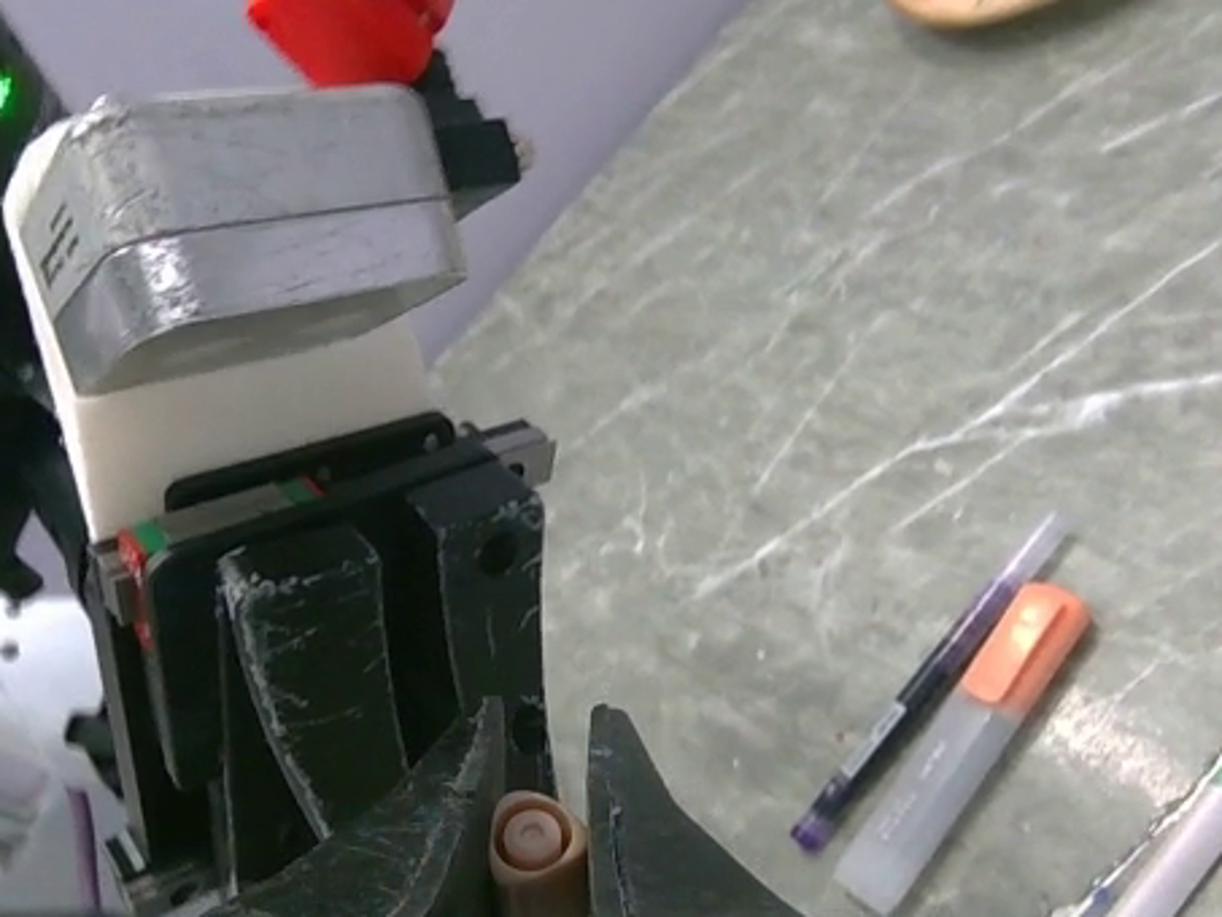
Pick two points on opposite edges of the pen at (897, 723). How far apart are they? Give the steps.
Actual size ≈ 14.0 cm
Opposite edges: (799, 846), (1059, 522)
Size in pixels = sqrt((1059 - 799)^2 + (846 - 522)^2) = 415 px
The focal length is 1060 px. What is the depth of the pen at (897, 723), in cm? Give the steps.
Distance from the camera = focal length * actual size / size in pixels = 1060 * 14.0 / 415 = 35.8 cm
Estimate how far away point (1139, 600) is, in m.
0.33
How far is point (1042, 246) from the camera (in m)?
0.42
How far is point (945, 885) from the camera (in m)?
0.33
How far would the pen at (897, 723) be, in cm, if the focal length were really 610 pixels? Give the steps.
Distance from the camera = focal length * actual size / size in pixels = 610 * 14.0 / 415 = 20.6 cm
